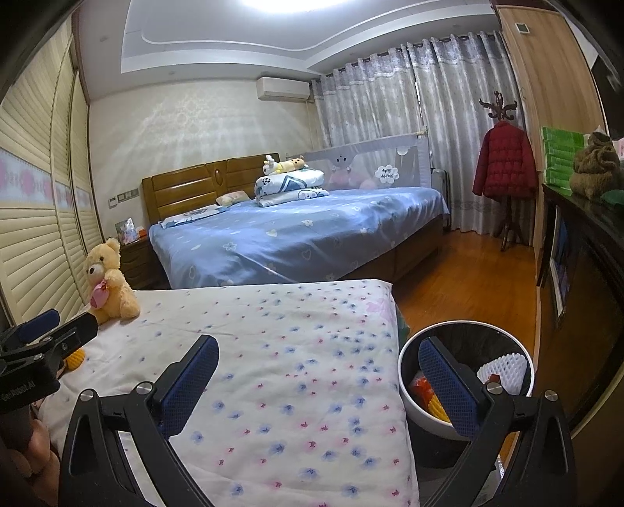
The camera sees the white-rimmed trash bin at 466,324 at a depth of 1 foot.
The depth at the spot at pixel 250,367 is 1 foot.
Between the spot at pixel 310,146 and the spot at pixel 335,348, the one that lies farther from the camera is the spot at pixel 310,146.
The estimated depth of the spot at pixel 296,151 from the camera is 10 feet.
The distance from the camera to the spot at pixel 312,63 is 8 feet.
Measured from the camera, the spot at pixel 333,132 is 10 feet away.
The real-world distance between the spot at pixel 310,146 and the spot at pixel 387,305 is approximately 11 feet.
